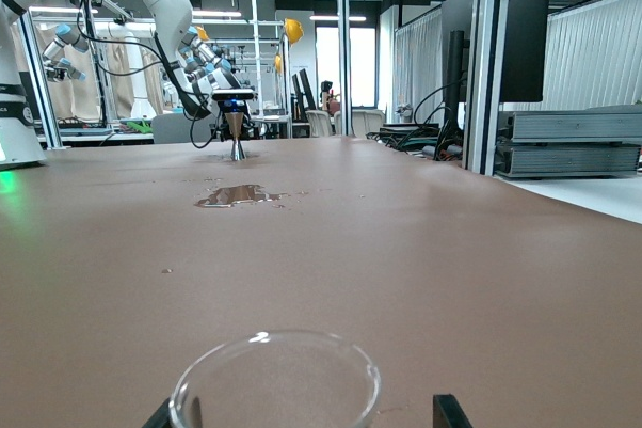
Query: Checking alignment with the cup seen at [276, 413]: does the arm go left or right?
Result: Pretty sure it's left.
